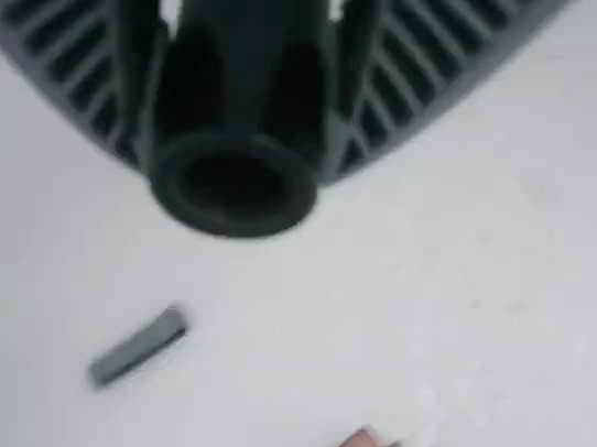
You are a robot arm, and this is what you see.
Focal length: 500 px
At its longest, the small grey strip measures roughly 2in.
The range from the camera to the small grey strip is 10in.
